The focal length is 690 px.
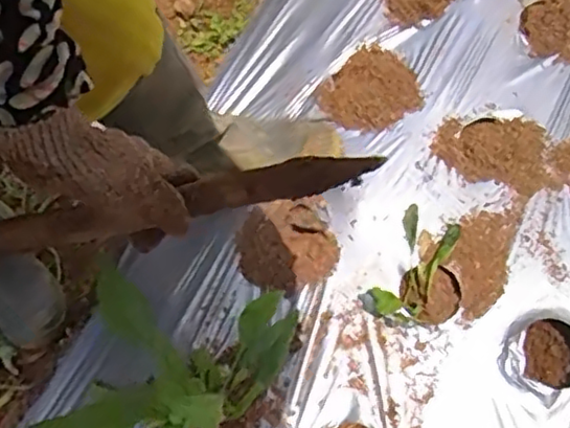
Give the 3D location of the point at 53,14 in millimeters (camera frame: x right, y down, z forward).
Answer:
(-137, -119, 421)

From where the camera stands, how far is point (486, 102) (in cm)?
90.4

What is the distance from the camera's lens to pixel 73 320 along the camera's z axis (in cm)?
104.7

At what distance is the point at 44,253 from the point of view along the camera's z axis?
3.581ft

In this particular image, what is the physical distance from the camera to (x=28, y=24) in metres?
0.403

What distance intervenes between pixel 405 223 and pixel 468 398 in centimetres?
22.1

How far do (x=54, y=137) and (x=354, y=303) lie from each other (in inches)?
18.66

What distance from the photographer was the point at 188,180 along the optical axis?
529mm

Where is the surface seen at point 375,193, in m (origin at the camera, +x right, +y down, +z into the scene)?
(0.117, -0.027, 0.877)

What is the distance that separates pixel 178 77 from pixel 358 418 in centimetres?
43.0

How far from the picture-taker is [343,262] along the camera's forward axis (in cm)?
83.8

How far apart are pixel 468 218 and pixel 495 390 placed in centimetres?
21.2

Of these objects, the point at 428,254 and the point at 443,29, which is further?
the point at 443,29

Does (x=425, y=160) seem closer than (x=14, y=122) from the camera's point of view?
No

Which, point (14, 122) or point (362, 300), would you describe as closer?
point (14, 122)

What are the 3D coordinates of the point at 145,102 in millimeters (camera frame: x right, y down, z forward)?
(-161, -130, 816)

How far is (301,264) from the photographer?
842 mm

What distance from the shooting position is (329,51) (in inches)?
38.09

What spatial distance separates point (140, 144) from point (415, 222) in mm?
468

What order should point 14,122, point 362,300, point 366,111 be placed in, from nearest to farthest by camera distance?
1. point 14,122
2. point 362,300
3. point 366,111

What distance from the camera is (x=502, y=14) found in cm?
94.8

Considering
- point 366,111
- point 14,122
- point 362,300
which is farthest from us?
point 366,111

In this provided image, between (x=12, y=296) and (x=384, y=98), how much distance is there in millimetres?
600
